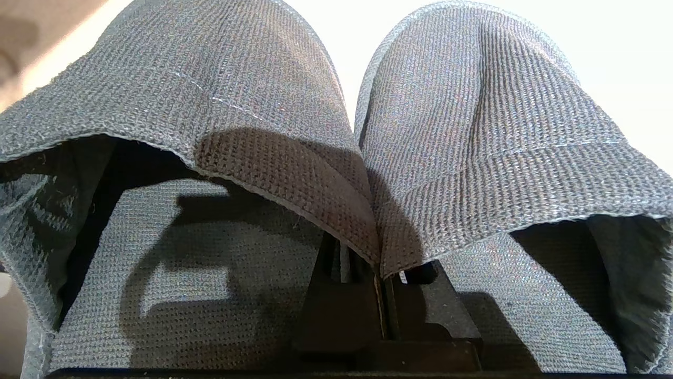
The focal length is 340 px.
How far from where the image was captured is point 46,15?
1.583ft

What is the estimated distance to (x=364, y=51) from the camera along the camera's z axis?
50.7 centimetres

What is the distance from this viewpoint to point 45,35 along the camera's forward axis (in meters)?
0.486

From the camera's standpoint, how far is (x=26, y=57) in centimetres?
48.9

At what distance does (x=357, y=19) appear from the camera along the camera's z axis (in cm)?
50.3

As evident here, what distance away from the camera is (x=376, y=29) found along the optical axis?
0.501 metres

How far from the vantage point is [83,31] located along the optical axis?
0.487 m
